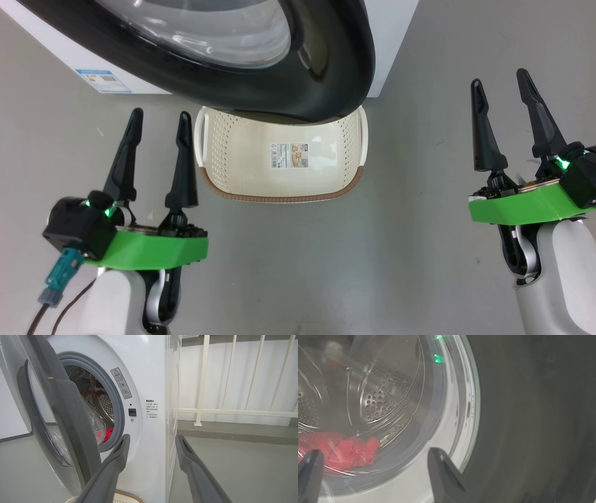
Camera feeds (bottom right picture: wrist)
- 3D distance between point (377, 434) and the clothes at (337, 449): 70 mm
- point (345, 495)/point (482, 336) farther from lens: Point (345, 495)
- the clothes at (337, 449) z distance from camera: 383 mm
- point (349, 348) distance to camera: 334 mm
- point-to-point distance point (349, 348)–point (388, 428): 131 mm
- depth of point (362, 384): 362 mm
